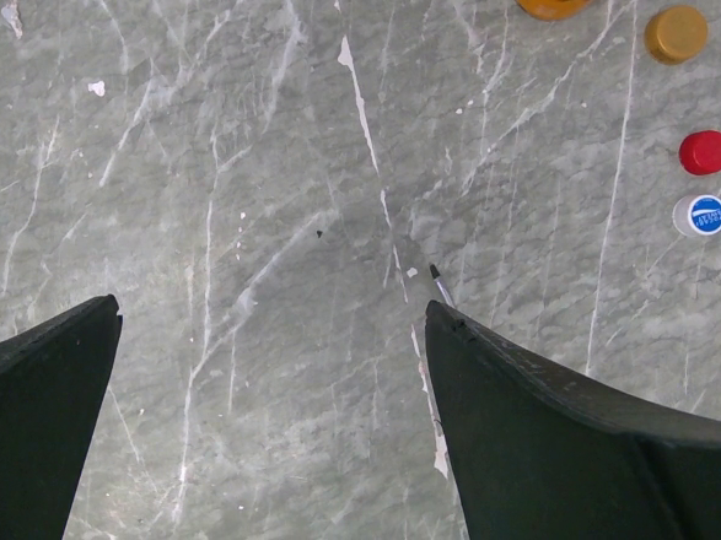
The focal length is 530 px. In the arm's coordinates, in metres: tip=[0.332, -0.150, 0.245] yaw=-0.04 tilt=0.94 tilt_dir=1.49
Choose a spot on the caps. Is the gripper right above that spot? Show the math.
Caps: at (704, 152)
Where the gripper would land: (264, 290)
Gap right in the image ≈ 0.315 m
Gap up in the image ≈ 0.104 m
Image right, in the arm's axes = (cos(yaw), sin(yaw)) = (cos(-0.04), sin(-0.04)) = (0.999, -0.040)
Image up, in the arm's axes = (-sin(yaw), cos(yaw)) = (0.040, 0.999)
Move = gap right × image right + gap up × image up = 0.315 × (0.999, -0.040) + 0.104 × (0.040, 0.999) = (0.319, 0.091) m
New position = tip + move = (0.332, -0.150) + (0.319, 0.091) = (0.651, -0.059) m
Distance to move = √(0.319² + 0.091²) = 0.332 m
Lined up (within 0.02 m)? 0.332 ≥ 0.02, so no
